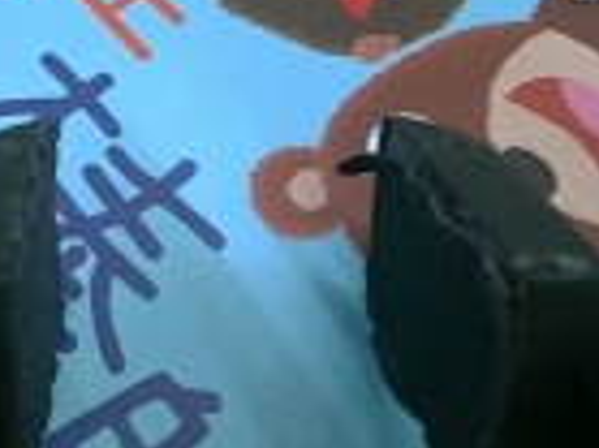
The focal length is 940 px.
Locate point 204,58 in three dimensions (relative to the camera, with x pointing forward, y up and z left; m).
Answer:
(0.128, 0.023, 0.013)

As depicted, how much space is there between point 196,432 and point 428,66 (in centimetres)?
5.9

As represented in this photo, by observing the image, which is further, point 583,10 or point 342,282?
point 583,10

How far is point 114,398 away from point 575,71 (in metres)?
0.07

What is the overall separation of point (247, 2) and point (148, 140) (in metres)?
0.03

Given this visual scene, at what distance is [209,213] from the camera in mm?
117

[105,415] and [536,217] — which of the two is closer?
[536,217]

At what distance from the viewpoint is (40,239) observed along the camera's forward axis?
3.20 inches

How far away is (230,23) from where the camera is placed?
130 millimetres

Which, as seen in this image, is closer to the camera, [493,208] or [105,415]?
[493,208]

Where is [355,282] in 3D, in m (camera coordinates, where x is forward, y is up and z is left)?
(0.115, -0.007, -0.006)

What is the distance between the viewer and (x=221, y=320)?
11.1 centimetres

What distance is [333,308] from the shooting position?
4.46 inches

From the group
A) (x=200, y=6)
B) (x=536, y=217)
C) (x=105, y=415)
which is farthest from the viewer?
(x=200, y=6)

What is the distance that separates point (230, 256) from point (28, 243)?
0.04 m

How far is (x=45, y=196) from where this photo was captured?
0.277 ft

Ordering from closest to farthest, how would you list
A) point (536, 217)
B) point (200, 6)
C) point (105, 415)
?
point (536, 217)
point (105, 415)
point (200, 6)

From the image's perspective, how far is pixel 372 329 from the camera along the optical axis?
112 millimetres

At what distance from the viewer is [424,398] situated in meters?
0.09

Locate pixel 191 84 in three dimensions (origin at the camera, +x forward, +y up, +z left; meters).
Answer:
(0.125, 0.019, 0.015)

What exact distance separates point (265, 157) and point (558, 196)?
36 millimetres

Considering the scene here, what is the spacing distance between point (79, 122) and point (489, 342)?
66mm

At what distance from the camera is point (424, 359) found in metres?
0.09
